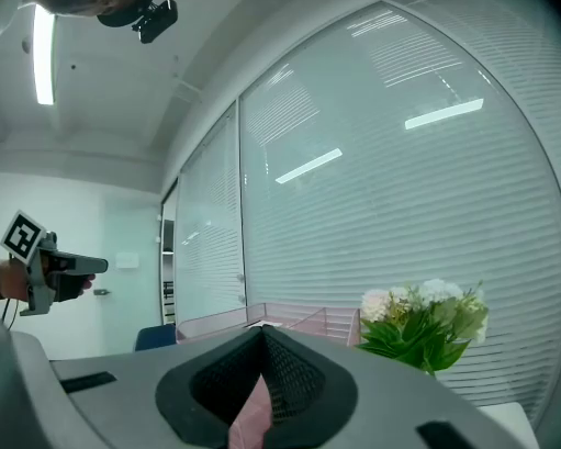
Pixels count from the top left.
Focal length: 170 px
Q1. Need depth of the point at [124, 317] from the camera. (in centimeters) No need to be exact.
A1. 145 centimeters

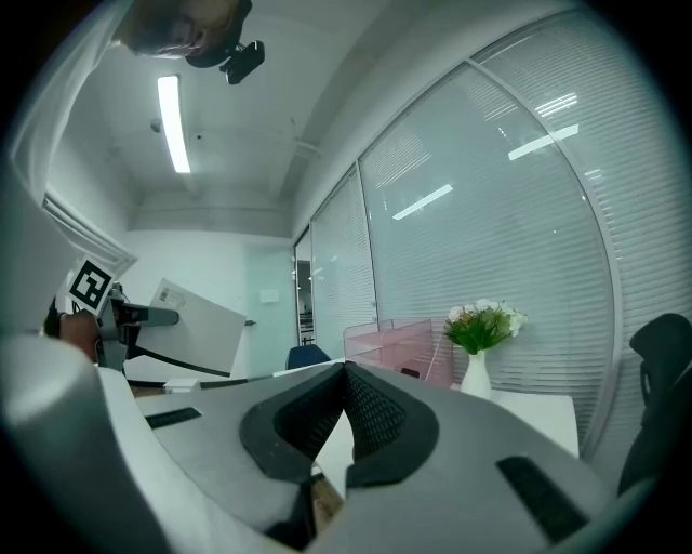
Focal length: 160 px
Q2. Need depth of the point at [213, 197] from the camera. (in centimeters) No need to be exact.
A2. 251 centimeters

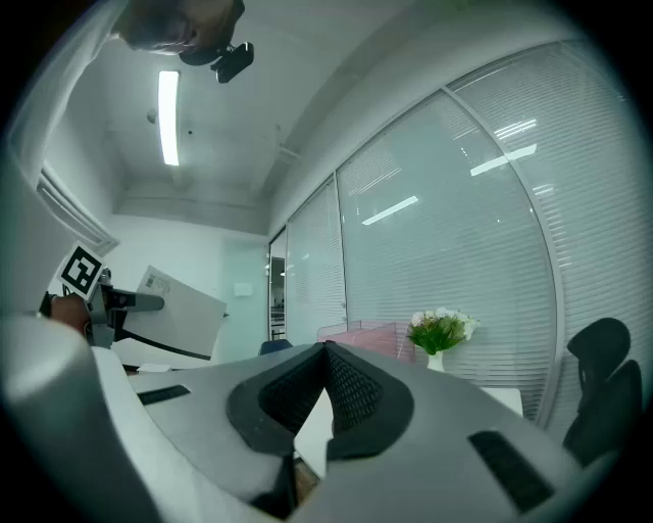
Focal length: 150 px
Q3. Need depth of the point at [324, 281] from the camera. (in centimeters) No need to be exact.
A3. 131 centimeters

